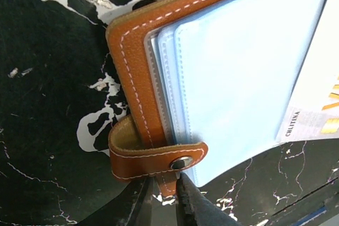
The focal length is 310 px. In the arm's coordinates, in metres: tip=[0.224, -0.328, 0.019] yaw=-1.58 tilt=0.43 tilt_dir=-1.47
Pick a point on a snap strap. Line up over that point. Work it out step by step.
Snap strap: pixel (155, 158)
Spot straight below the gripper: (161, 172)
Offset right in the image ≈ -0.007 m
Offset up in the image ≈ 0.031 m
Image right, in the arm's axes = (cos(yaw), sin(yaw)) = (cos(-1.58), sin(-1.58)) = (-0.009, -1.000)
Image up, in the arm's axes = (-sin(yaw), cos(yaw)) = (1.000, -0.009)
Move = offset right * image right + offset up * image up = -0.007 * (-0.009, -1.000) + 0.031 * (1.000, -0.009) = (0.031, 0.007) m
Goal = tip + move = (0.224, -0.328) + (0.031, 0.007) = (0.255, -0.321) m
Distance to move = sqrt(0.031^2 + 0.007^2) = 0.032 m
Lined up before the move (within 0.02 m)? 0.032 >= 0.02, so no
